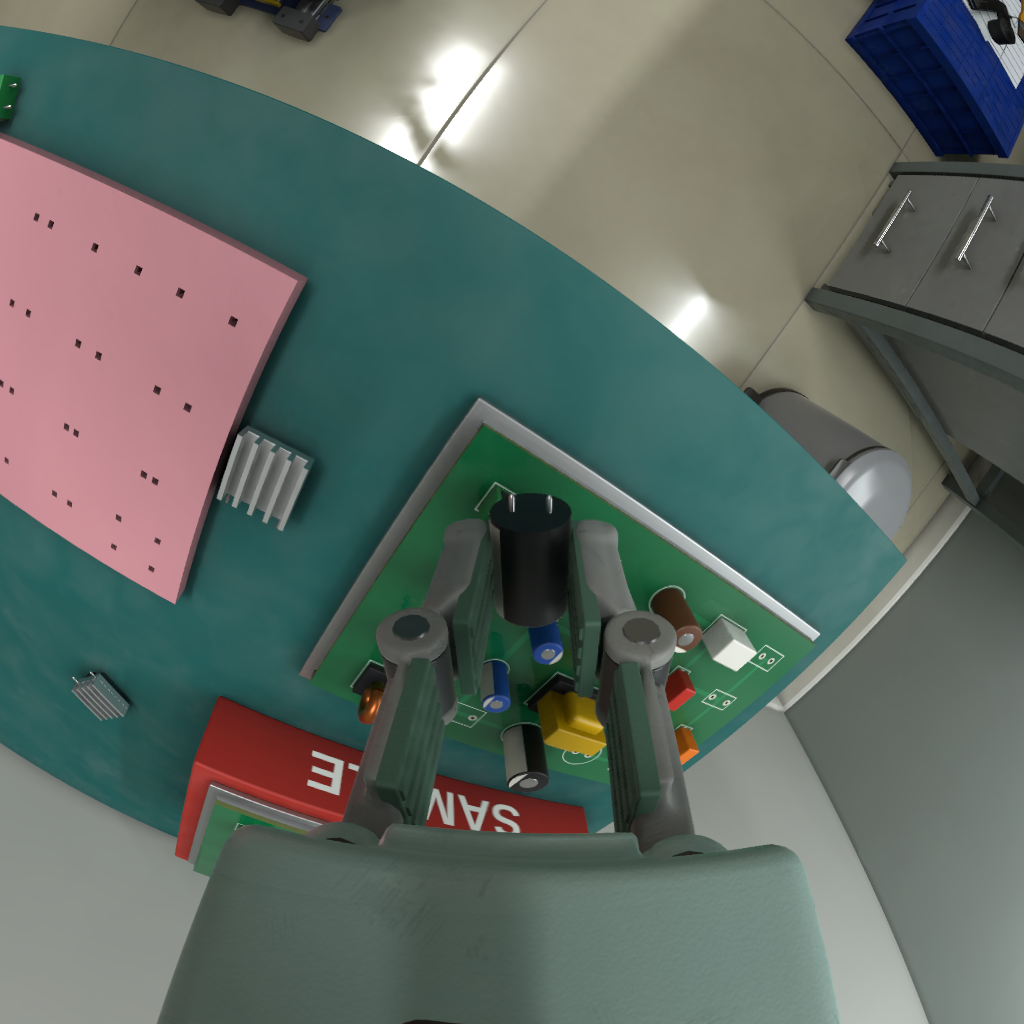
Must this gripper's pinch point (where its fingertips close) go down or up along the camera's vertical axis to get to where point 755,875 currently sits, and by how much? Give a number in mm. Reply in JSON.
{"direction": "down", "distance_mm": 20}

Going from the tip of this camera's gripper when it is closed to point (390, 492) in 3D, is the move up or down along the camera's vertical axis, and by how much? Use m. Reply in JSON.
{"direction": "up", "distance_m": 0.028}

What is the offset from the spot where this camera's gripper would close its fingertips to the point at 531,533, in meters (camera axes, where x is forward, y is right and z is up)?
(-0.007, 0.000, 0.014)

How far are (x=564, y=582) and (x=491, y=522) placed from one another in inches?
1.05

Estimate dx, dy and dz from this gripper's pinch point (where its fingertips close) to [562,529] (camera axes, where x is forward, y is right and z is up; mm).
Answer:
(-4, 8, 15)

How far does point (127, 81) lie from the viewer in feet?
0.33

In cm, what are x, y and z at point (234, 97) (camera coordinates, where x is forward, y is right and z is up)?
(11.7, -9.6, 14.3)

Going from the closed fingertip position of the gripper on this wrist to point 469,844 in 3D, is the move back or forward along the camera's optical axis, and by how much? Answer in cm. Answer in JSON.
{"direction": "back", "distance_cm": 8.2}

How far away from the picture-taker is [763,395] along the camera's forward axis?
1.02m

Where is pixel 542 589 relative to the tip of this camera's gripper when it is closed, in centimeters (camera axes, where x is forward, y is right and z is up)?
(0.1, 0.3, -0.1)

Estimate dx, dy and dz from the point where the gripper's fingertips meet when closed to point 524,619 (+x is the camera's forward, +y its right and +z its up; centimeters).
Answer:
(0.7, -0.1, -1.0)

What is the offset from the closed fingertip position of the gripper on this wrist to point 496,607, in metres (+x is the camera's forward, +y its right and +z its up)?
(0.013, -0.009, -0.008)

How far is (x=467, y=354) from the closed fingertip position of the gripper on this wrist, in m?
0.09

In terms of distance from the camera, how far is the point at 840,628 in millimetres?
271

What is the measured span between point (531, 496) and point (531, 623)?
0.04m

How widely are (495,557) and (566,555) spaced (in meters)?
0.02

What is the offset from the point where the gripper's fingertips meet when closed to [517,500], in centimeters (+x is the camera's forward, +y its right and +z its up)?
(0.8, -0.3, 2.3)

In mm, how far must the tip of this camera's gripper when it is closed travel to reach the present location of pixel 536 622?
13

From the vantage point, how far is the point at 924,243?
2.111ft

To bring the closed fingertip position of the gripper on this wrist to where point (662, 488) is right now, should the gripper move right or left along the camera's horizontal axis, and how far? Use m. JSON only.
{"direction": "right", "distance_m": 0.059}
